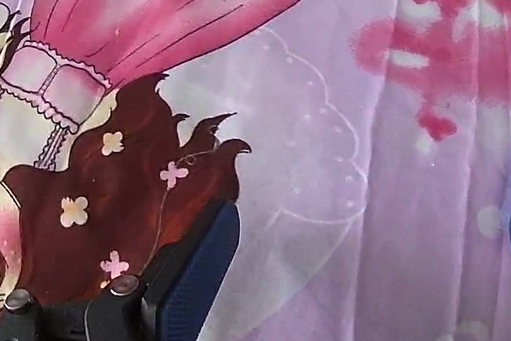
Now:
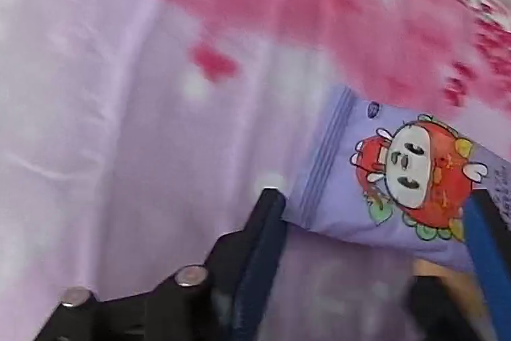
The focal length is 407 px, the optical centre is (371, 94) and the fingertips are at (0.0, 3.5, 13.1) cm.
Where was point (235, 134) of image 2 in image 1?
[462, 178]
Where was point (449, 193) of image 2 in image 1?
out of view
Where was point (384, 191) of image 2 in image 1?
out of view
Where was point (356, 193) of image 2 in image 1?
out of view
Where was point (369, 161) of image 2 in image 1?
out of view
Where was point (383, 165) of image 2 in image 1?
out of view
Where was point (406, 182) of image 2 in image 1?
out of view
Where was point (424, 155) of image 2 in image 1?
out of view
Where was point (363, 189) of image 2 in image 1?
out of view
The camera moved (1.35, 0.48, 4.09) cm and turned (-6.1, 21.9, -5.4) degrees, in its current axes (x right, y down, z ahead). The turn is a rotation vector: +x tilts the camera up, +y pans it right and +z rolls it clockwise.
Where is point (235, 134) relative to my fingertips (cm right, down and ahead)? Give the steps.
In image 1: (462, 178)
Lens distortion: too large to triangulate
Depth by eye ≈ 12.6 cm
Right of the camera ≈ -4.4 cm
Down from the camera ≈ 1.3 cm
From the fingertips = (right, down, depth) - fingertips = (-4.4, 1.3, 12.6) - (0.0, 3.5, 13.1) = (-4.4, -2.2, -0.5) cm
If I closed now, would that point be between the fingertips? no
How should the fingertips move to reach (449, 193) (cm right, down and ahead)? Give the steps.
In image 1: out of view, so can't triangulate
Depth by eye ≈ 13.6 cm
Right of the camera = (x - centre x) · depth / focal length = (449 - 371) · 13.6 / 407 = 2.6 cm
Down from the camera = (y - centre y) · depth / focal length = (193 - 94) · 13.6 / 407 = 3.3 cm
From the fingertips = (right, down, depth) - fingertips = (2.6, 3.3, 13.6) - (0.0, 3.5, 13.1) = (2.6, -0.2, 0.5) cm
If I closed now, would that point be between the fingertips? maybe
